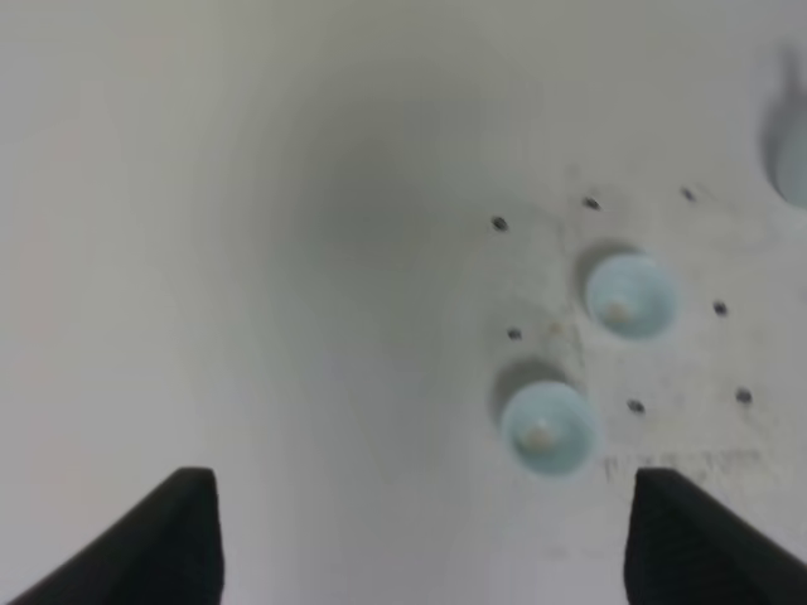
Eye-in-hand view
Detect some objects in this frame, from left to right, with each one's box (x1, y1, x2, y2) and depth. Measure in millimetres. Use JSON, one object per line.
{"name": "light blue plastic cup", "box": [501, 382, 596, 475], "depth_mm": 469}
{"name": "light blue plastic cup", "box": [585, 253, 676, 339], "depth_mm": 486}

